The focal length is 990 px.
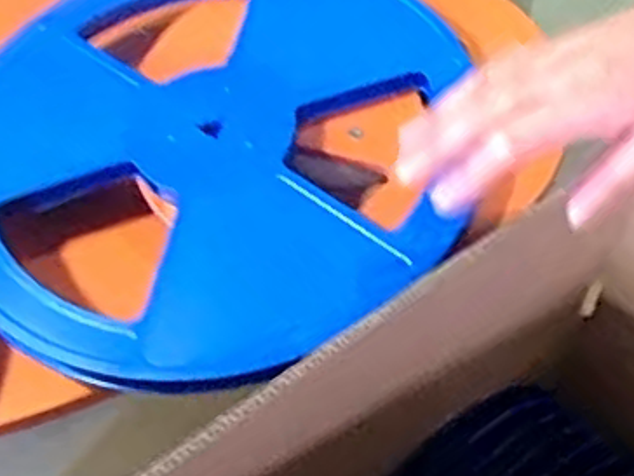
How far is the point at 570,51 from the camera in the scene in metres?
0.458

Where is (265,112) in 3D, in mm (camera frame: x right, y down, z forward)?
(-31, -77, 610)

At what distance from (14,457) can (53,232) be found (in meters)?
0.140

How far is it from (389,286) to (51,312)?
179 mm

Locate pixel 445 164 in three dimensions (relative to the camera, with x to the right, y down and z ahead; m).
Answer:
(0.060, -0.034, 0.461)

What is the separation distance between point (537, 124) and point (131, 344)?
0.237m

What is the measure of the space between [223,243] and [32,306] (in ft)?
0.346

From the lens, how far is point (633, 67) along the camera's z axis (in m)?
0.441

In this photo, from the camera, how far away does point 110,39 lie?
0.715 m

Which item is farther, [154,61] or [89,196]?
[154,61]

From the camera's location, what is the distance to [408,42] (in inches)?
24.85

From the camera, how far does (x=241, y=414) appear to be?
45.7 cm

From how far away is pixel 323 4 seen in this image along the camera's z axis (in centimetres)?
66.4

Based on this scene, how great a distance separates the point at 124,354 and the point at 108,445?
0.470ft

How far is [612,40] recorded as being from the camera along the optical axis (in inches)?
17.67

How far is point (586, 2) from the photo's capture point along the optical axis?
1.592 meters

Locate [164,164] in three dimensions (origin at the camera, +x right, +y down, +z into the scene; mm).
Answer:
(-89, -43, 595)

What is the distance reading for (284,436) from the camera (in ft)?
1.644

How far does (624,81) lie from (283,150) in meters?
0.222
